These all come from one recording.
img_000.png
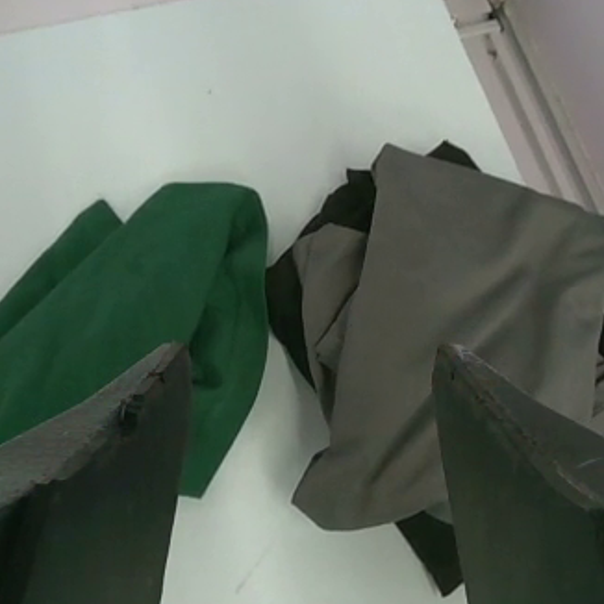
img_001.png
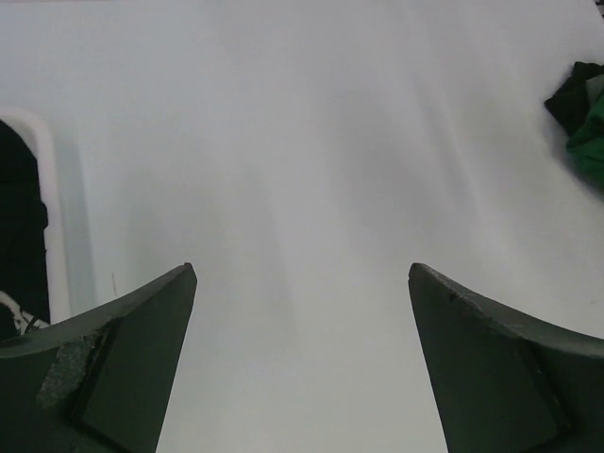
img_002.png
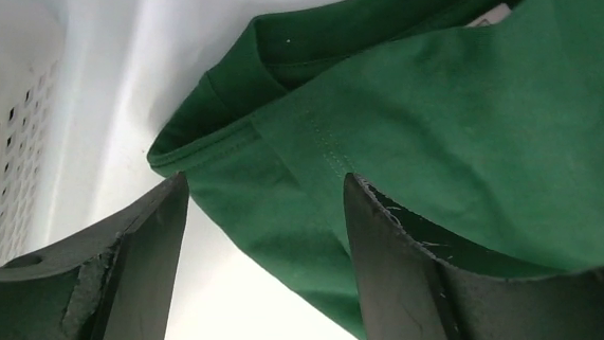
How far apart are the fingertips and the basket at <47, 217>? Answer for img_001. about 26.5cm
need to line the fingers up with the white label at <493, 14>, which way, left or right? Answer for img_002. right
